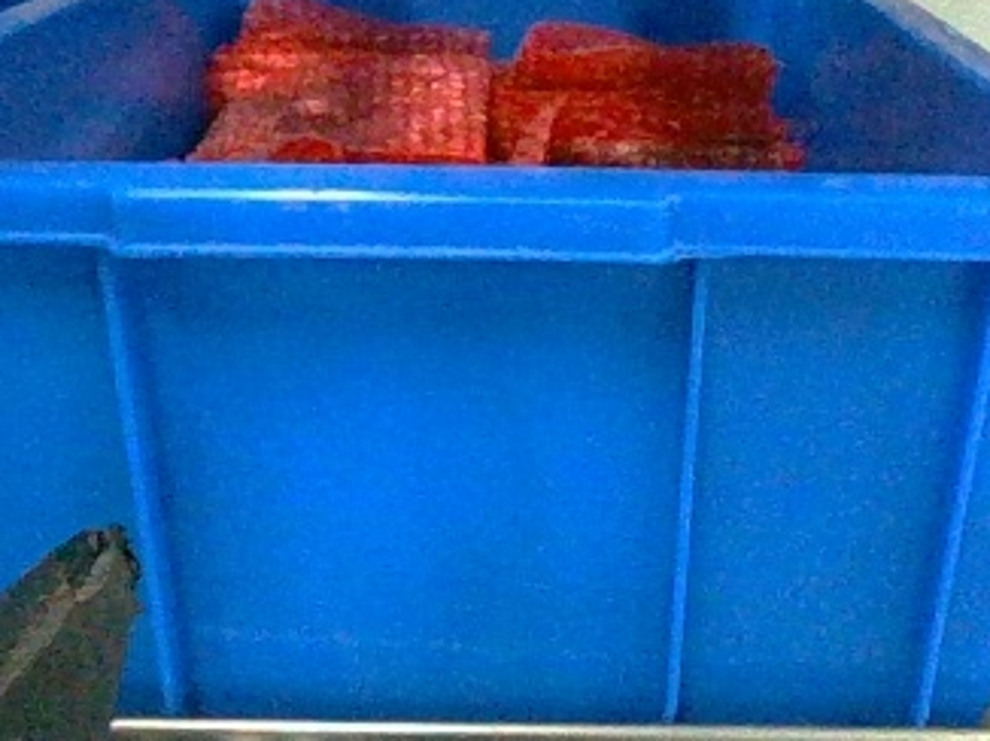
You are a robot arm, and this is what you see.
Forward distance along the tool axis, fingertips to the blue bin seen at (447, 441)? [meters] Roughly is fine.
I'd say 0.16 meters.
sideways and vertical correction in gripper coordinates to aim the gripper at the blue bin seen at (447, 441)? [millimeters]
Move the gripper 25 millimeters to the left and 108 millimeters down.
